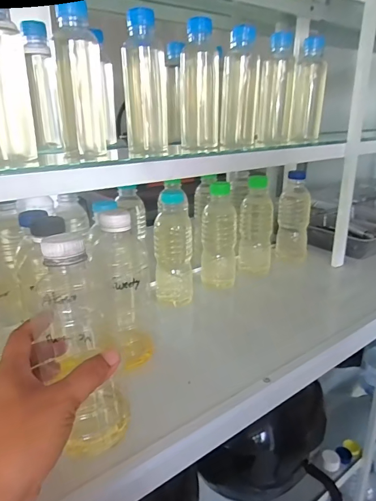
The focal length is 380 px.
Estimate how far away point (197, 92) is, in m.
0.488
